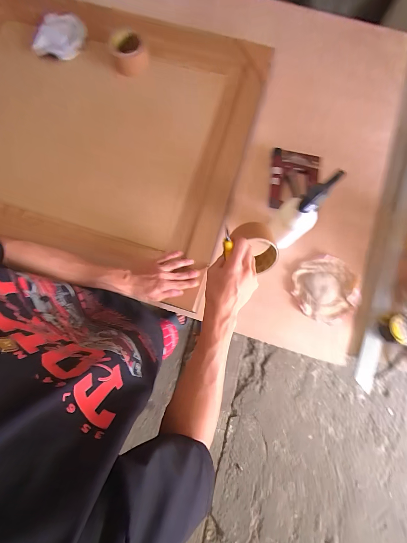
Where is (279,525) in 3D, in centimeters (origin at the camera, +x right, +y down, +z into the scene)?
(36.5, 121.9, 121.9)

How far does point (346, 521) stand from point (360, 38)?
2002mm

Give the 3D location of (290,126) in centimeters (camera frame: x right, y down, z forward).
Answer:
(28.0, -46.8, 81.8)

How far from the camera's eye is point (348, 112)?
761mm

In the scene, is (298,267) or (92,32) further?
(92,32)

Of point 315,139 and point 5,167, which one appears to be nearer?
point 5,167

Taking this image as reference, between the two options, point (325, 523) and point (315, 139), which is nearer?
point (315, 139)

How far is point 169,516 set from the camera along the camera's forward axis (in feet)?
0.755

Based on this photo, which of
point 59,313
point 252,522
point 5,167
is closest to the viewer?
point 59,313

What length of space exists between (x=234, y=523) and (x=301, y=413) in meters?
0.612

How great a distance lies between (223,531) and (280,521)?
0.912 feet

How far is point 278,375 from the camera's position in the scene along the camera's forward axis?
1.366 m

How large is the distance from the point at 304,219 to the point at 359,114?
53.6 centimetres

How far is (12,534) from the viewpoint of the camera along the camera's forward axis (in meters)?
0.136

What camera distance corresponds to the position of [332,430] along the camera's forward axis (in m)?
1.322

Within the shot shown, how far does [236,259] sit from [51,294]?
26.5 centimetres

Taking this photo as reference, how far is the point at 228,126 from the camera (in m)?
0.695

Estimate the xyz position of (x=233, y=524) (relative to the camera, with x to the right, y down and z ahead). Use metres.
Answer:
(0.148, 1.232, 1.237)

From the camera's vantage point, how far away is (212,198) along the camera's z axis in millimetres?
626

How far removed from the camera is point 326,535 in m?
1.231

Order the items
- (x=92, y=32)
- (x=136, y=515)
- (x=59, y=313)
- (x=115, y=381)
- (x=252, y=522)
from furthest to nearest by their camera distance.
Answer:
1. (x=252, y=522)
2. (x=92, y=32)
3. (x=59, y=313)
4. (x=115, y=381)
5. (x=136, y=515)

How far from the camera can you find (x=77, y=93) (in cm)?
69.3

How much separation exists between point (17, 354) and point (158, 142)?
0.655 meters
